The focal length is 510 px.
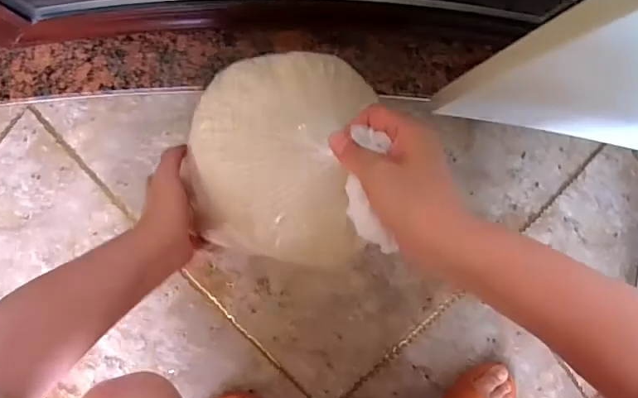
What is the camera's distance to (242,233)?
421 millimetres

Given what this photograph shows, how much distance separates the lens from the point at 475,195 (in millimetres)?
660

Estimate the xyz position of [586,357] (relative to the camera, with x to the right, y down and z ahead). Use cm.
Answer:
(17.6, 9.7, 28.9)

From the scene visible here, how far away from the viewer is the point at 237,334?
0.643 m

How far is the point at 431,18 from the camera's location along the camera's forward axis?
0.625m

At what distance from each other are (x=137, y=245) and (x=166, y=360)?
12.50 inches

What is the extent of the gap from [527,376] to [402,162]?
19.94 inches

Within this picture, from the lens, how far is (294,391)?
2.128 ft

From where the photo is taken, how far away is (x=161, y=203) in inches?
16.68

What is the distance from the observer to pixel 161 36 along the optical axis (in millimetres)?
625

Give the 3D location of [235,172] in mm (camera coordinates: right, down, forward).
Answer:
(-65, -22, 402)

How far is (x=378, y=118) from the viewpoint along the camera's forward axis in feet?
1.181

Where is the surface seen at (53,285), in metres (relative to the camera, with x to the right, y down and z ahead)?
(-0.189, 0.057, 0.327)

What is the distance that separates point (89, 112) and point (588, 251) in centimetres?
72.8

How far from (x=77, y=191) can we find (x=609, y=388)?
2.101 ft

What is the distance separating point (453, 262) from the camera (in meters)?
0.305
